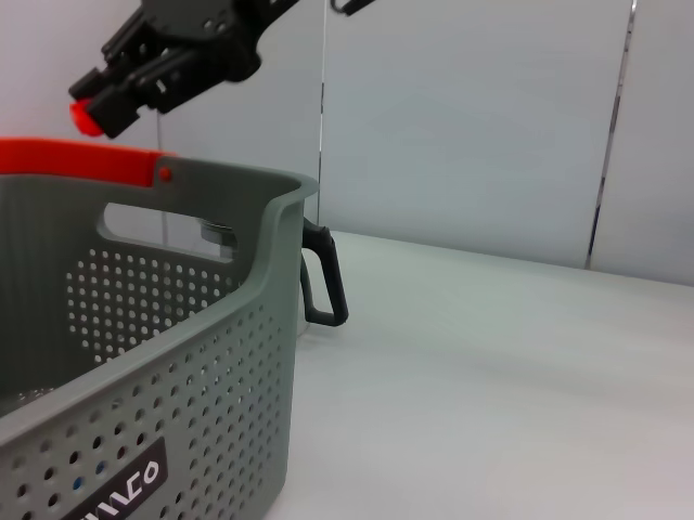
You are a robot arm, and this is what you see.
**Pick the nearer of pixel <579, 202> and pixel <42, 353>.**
pixel <42, 353>

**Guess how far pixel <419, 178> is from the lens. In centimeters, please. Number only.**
88.8

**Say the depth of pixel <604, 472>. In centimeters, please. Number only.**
43.9

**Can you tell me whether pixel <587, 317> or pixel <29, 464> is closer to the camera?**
pixel <29, 464>

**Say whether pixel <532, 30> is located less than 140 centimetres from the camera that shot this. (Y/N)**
Y

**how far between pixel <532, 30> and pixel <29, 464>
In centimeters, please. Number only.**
74.6

